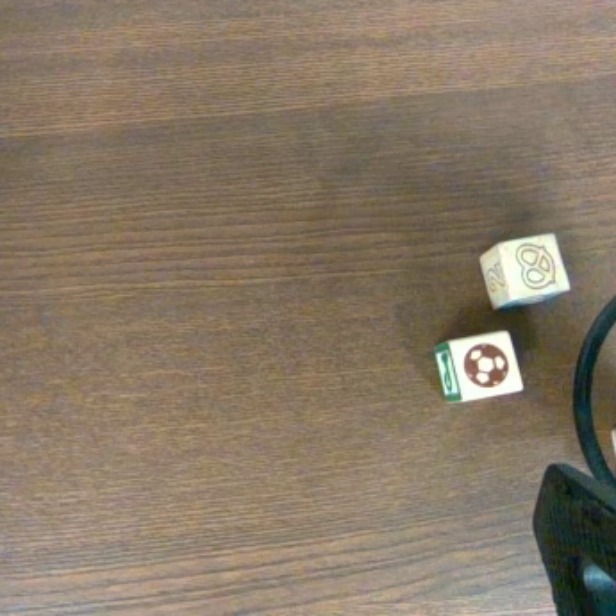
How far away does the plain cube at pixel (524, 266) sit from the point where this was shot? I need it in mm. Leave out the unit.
290
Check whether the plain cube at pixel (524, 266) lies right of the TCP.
yes
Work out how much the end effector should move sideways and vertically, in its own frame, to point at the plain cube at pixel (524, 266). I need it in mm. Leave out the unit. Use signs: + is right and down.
(134, 42)
